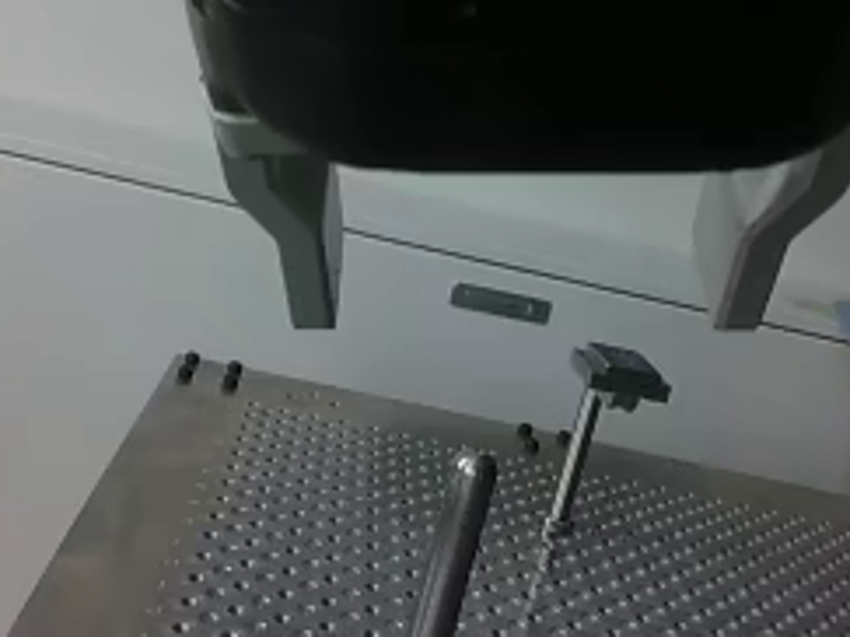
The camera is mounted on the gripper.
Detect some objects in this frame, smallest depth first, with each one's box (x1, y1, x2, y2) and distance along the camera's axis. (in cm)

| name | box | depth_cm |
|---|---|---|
| metal rod | [413, 452, 497, 637] | 26.6 |
| metal post with clamp | [546, 343, 672, 539] | 55.7 |
| metal rod | [546, 388, 602, 536] | 60.8 |
| small gray metal bar | [451, 284, 553, 326] | 121.5 |

